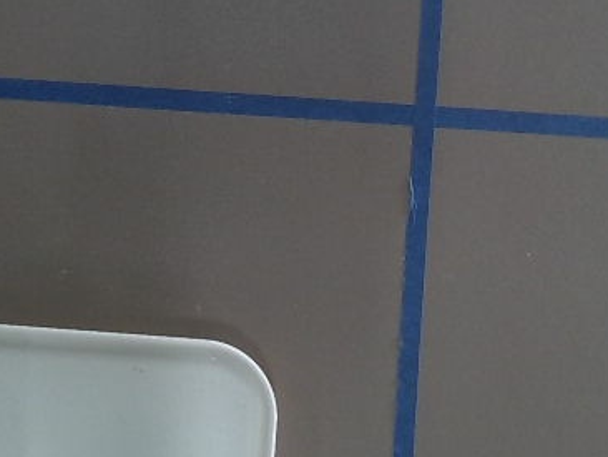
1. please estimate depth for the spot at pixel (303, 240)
~14.5 inches
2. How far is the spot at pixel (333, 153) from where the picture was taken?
~14.6 inches
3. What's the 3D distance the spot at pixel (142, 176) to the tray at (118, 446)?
~5.0 inches
